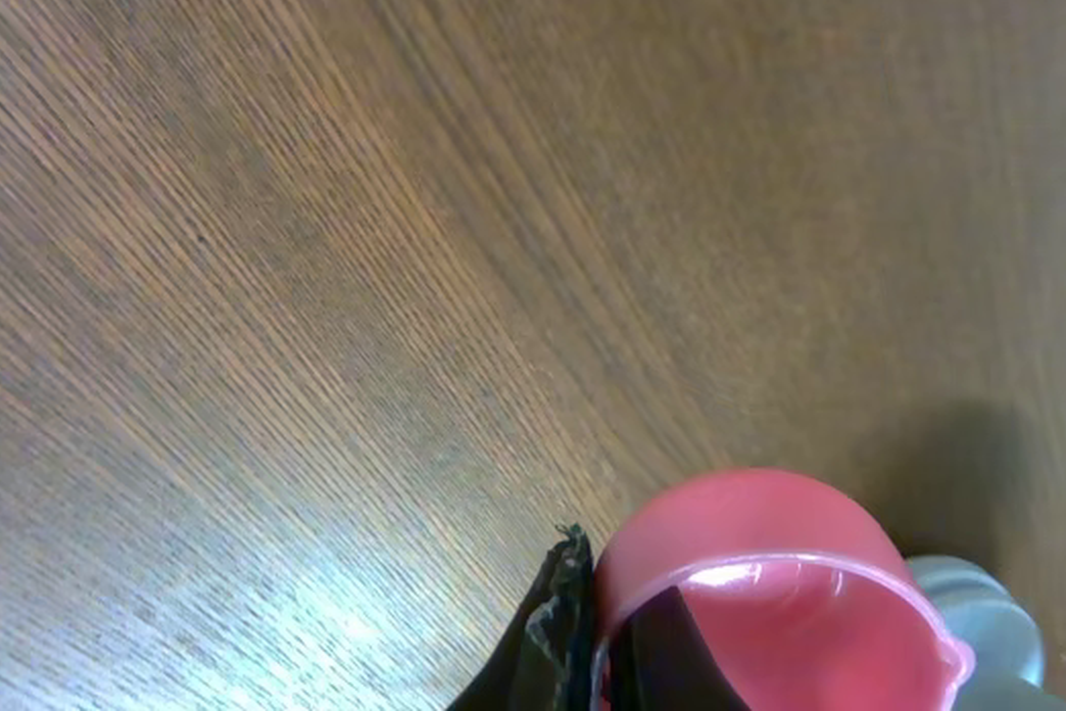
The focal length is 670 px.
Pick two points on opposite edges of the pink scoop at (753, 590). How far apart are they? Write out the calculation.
Physical span ≈ 4.0 cm
Edge pixels: (599, 590), (917, 590)
Span in the image = 917 − 599 = 318 px
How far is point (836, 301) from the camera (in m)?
0.242
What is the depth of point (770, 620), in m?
0.102
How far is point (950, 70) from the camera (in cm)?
22.8
